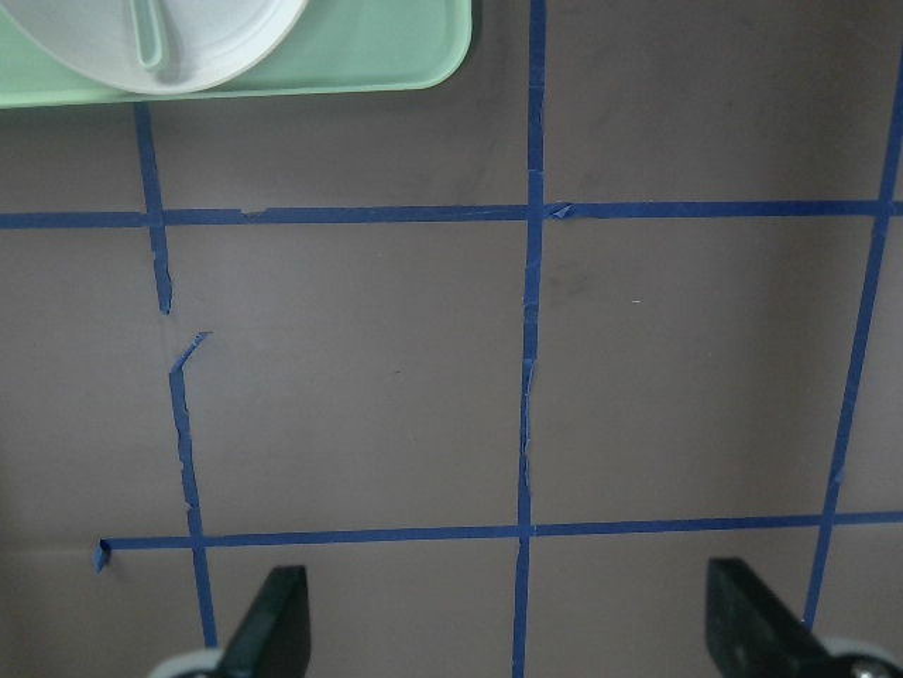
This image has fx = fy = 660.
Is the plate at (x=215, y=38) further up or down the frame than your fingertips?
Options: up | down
up

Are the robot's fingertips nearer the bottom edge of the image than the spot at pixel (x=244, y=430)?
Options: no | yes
yes

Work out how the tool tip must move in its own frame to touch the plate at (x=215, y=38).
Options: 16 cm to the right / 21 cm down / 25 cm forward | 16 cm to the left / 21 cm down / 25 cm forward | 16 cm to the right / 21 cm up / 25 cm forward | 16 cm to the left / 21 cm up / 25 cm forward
16 cm to the left / 21 cm up / 25 cm forward

